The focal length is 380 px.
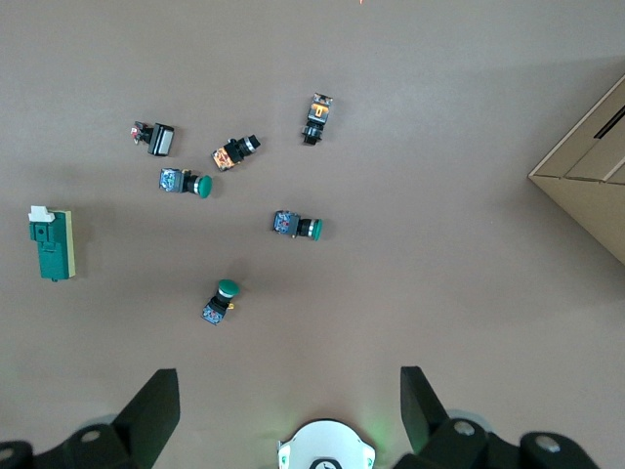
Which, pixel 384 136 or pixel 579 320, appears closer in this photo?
pixel 384 136

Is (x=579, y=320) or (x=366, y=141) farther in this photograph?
(x=579, y=320)

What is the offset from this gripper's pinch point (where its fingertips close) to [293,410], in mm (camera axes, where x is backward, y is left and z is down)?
(-571, 31, 282)

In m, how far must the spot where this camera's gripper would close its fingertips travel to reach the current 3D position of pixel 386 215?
0.510

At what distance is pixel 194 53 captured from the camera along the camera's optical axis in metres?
0.601

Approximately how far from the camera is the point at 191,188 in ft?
2.037

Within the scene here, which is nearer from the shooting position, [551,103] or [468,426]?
[468,426]

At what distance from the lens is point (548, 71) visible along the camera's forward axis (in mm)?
589

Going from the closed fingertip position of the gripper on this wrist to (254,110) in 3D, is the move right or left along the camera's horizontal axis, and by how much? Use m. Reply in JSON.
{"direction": "left", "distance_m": 0.088}

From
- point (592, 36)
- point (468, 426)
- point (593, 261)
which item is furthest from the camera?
point (593, 261)

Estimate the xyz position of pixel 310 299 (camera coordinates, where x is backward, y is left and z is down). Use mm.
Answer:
(-684, 9, 115)

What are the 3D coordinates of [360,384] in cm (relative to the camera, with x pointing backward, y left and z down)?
(-71.8, -8.8, 28.3)

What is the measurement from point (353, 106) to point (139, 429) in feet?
1.887

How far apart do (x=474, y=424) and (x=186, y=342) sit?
68.8 cm

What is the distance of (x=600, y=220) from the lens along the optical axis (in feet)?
1.812

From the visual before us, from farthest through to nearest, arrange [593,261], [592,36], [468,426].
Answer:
[593,261] → [592,36] → [468,426]

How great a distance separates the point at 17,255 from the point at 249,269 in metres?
0.430

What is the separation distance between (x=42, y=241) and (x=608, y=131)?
2.916ft

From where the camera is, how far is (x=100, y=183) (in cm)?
65.1

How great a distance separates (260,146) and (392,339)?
1.371 ft

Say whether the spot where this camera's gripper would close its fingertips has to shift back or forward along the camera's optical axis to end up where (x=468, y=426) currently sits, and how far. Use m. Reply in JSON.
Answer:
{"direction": "back", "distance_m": 0.061}

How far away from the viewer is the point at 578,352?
689 mm

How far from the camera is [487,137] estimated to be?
2.013 feet

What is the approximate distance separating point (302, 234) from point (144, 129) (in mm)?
310

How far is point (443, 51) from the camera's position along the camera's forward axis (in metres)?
0.588

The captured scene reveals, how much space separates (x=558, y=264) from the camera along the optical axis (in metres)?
0.656

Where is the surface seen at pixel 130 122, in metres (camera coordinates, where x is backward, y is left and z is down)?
(-0.628, 0.308, -0.190)
